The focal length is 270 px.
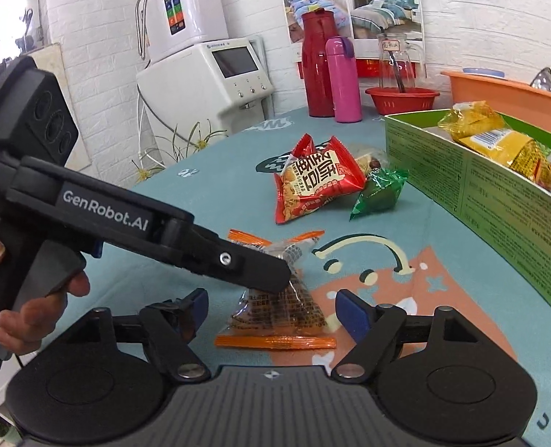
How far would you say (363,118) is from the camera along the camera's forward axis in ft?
1.922

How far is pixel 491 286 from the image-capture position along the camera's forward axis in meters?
0.144

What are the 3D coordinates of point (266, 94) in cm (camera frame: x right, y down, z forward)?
(-2.9, -41.6, 81.0)

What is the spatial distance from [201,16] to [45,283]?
837 millimetres

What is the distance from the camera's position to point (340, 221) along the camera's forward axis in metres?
0.249

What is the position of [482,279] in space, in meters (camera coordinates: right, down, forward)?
(0.150, 0.041, 0.152)

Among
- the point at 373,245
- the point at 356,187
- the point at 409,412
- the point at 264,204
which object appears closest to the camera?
the point at 409,412

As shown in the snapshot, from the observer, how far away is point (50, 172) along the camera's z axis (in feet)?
0.220

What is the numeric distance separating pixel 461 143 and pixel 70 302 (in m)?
0.398

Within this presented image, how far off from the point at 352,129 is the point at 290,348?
47.8 centimetres

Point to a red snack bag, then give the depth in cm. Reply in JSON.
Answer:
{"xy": [316, 179], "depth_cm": 26.6}

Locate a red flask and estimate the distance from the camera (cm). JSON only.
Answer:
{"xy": [317, 62], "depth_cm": 59.1}

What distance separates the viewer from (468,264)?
0.550 feet

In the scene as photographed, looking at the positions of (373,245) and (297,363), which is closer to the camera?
(297,363)

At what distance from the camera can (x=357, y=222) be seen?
0.241m

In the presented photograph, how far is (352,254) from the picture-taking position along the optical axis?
208 millimetres

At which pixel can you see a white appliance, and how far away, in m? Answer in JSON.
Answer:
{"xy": [206, 83], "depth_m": 0.683}

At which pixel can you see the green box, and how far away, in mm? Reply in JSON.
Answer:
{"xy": [491, 199], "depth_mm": 163}

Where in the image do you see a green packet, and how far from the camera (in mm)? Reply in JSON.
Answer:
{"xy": [379, 192], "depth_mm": 232}

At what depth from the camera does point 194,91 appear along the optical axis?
72.2 cm

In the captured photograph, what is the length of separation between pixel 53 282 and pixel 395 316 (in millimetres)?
156

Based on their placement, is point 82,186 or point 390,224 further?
point 390,224
